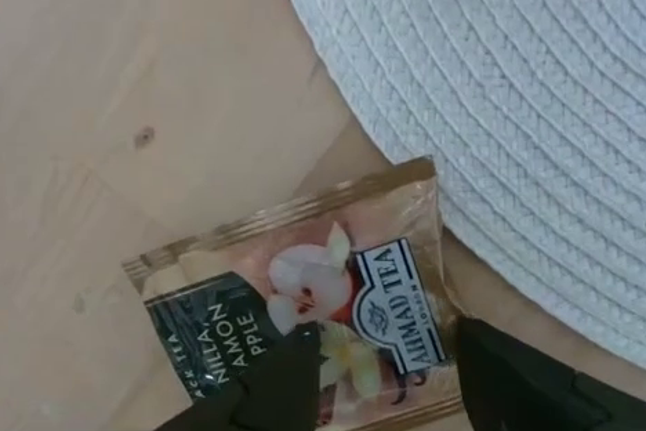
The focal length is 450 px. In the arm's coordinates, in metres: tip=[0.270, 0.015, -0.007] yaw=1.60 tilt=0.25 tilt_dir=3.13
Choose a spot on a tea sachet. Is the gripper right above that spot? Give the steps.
Tea sachet: pixel (311, 318)
Spot straight below the gripper: (384, 331)
Gap right in the picture ≈ -0.018 m
Gap up in the picture ≈ 0.005 m
Picture right, in the arm's axes = (cos(yaw), sin(yaw)) = (cos(1.60), sin(1.60)) = (-0.029, 1.000)
Picture up, in the arm's axes = (-sin(yaw), cos(yaw)) = (-1.000, -0.029)
Move = gap right × picture right + gap up × picture up = -0.018 × (-0.029, 1.000) + 0.005 × (-1.000, -0.029) = (-0.004, -0.018) m
Target = tip + move = (0.270, 0.015) + (-0.004, -0.018) = (0.266, -0.003) m
Length of the move = √((-0.004)² + (-0.018)²) = 0.018 m
Lined up (within 0.02 m)? 0.018 < 0.02, so yes
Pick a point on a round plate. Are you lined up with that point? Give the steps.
Round plate: pixel (588, 165)
Spot straight below the gripper: (384, 331)
Gap right in the picture ≈ 0.048 m
Gap up in the picture ≈ 0.041 m
Picture right, in the arm's axes = (cos(yaw), sin(yaw)) = (cos(1.60), sin(1.60)) = (-0.029, 1.000)
Picture up, in the arm's axes = (-sin(yaw), cos(yaw)) = (-1.000, -0.029)
Move = gap right × picture right + gap up × picture up = 0.048 × (-0.029, 1.000) + 0.041 × (-1.000, -0.029) = (-0.042, 0.047) m
Target = tip + move = (0.270, 0.015) + (-0.042, 0.047) = (0.228, 0.062) m
Length of the move = √((-0.042)² + 0.047²) = 0.063 m
Lined up (within 0.02 m)? 0.063 ≥ 0.02, so no
